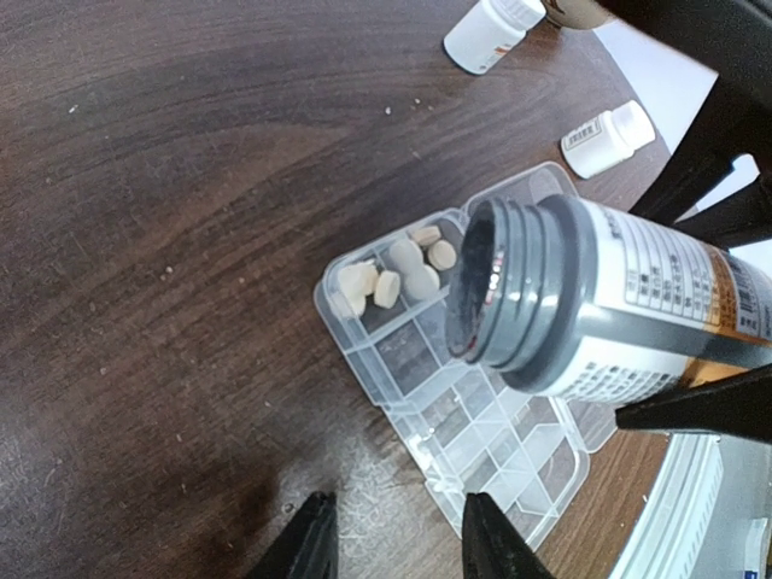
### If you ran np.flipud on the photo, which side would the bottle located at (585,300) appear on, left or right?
right

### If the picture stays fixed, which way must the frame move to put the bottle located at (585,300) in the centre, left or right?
right

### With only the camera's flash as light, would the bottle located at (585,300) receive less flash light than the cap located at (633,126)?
no

